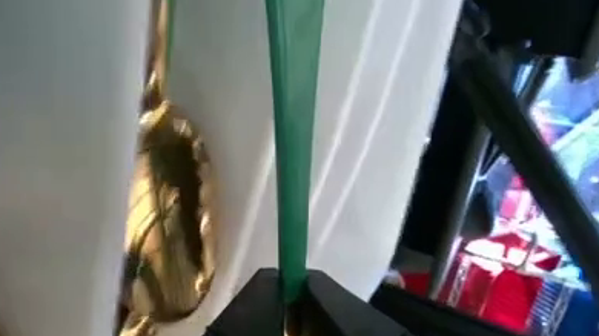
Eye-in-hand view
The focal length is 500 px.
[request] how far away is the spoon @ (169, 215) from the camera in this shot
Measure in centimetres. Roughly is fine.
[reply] About 11cm.
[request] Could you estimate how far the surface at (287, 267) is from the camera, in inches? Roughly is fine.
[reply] About 4in.
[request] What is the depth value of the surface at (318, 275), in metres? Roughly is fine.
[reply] About 0.10m.
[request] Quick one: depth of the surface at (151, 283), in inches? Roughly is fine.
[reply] About 4in.
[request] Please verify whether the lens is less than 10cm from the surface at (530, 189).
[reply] Nope.
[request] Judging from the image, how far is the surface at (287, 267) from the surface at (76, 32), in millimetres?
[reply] About 57mm.
